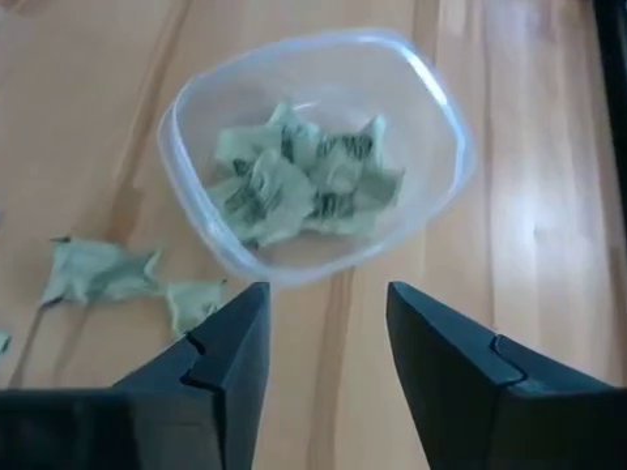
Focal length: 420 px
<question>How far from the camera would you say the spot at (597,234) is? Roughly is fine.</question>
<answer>Estimated at 32 centimeters.</answer>
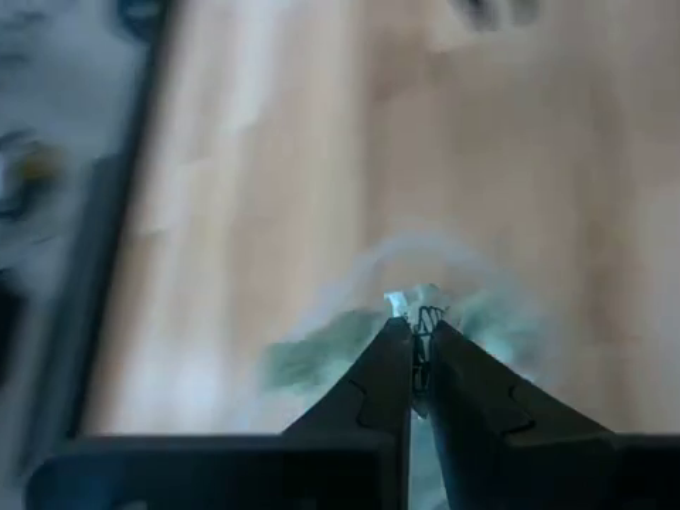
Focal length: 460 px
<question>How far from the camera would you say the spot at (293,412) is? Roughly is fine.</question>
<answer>Estimated at 24 centimeters.</answer>
